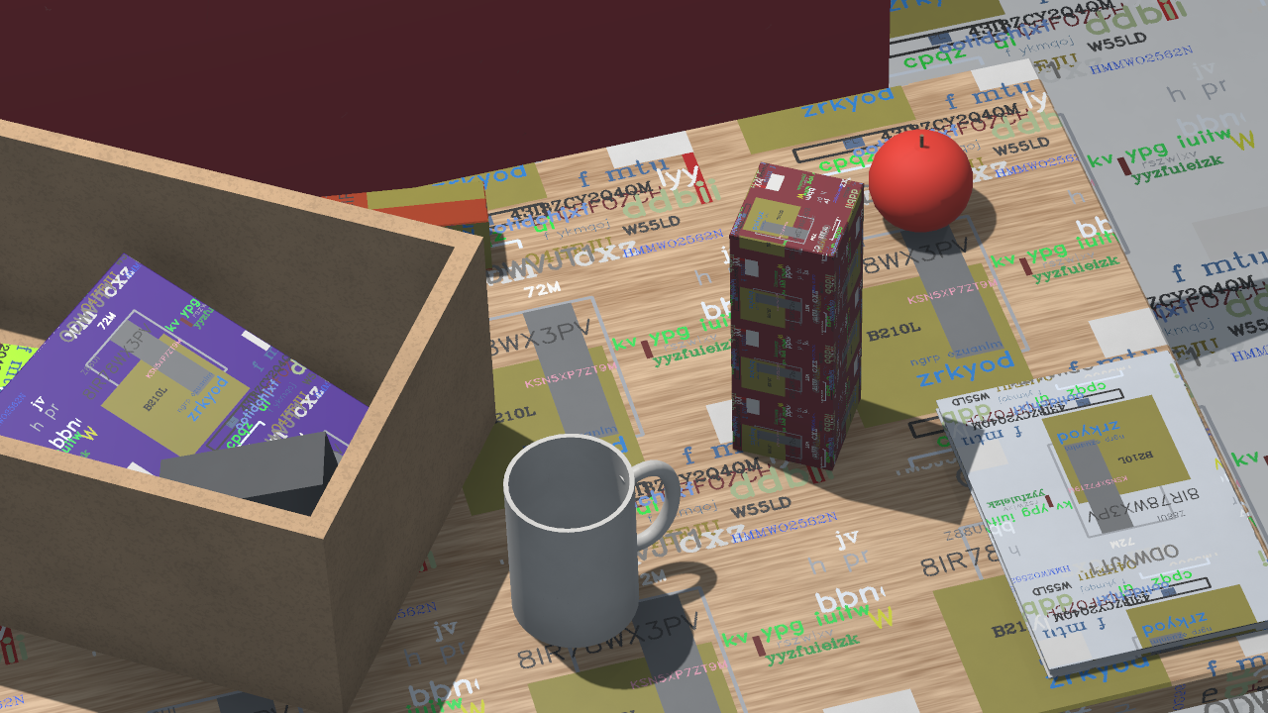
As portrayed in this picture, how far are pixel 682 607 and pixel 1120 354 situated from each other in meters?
0.355

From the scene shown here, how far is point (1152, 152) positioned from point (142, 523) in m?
1.756

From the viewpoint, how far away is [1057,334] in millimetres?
3068

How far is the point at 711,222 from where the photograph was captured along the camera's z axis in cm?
314.6

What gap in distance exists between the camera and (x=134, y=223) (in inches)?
117.82

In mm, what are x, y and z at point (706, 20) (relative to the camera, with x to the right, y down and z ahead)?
(56, -260, 3625)

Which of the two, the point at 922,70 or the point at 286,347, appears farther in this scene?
the point at 922,70

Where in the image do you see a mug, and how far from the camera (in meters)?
[578, 537], 2.822 meters

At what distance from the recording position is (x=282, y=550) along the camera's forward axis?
276.2cm

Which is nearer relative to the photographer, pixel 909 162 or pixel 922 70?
pixel 909 162

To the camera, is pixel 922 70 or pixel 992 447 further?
pixel 922 70

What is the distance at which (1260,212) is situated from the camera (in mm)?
4285

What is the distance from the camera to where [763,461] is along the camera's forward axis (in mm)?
2999

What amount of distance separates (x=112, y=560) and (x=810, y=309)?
454 millimetres

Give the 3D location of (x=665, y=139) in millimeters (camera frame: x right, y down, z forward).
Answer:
(21, -149, 3201)

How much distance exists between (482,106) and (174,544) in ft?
2.952

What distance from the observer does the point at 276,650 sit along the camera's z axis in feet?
9.308

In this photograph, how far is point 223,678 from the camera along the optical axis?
9.445 ft
